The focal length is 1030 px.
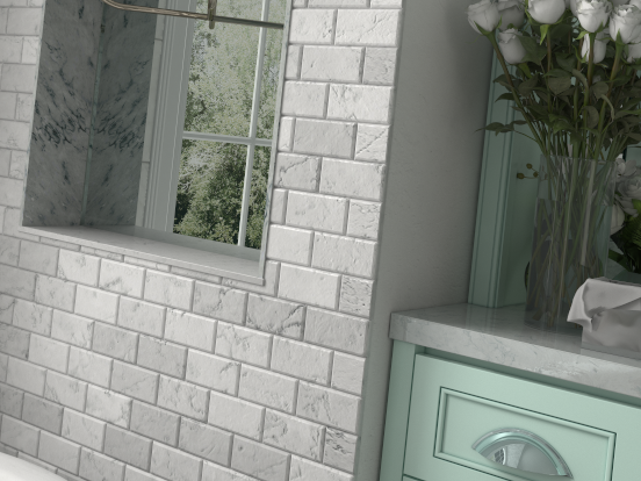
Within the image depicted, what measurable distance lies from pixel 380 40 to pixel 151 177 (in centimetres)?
77

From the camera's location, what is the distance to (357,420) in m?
1.83

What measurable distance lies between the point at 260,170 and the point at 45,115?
0.55m

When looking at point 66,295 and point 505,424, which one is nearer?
point 505,424

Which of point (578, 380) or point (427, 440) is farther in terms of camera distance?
point (427, 440)

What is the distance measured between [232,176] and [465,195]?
49 cm

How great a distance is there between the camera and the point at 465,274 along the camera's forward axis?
6.86 feet

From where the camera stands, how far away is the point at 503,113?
6.71ft

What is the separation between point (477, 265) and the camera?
2086 mm

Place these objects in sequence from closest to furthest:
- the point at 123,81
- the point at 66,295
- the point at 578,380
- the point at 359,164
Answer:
1. the point at 578,380
2. the point at 359,164
3. the point at 66,295
4. the point at 123,81

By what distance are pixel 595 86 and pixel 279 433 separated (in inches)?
32.4

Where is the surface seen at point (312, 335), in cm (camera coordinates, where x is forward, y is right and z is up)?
(187, -2, -17)

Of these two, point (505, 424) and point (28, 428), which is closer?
point (505, 424)

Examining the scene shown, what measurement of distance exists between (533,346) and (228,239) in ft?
2.45

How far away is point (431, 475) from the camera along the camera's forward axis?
184cm

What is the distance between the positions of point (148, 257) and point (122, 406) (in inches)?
12.4

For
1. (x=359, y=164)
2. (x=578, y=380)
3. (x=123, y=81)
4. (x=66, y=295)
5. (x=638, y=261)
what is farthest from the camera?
(x=123, y=81)

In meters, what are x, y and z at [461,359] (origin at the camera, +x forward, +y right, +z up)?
(1.84, 0.24, -0.20)

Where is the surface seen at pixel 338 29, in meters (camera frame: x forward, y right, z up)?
(1.83, 0.03, 0.38)

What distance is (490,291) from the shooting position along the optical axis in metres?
2.07

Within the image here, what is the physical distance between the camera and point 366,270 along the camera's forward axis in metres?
1.81

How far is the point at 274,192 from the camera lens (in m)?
1.91

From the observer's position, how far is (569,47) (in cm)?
183
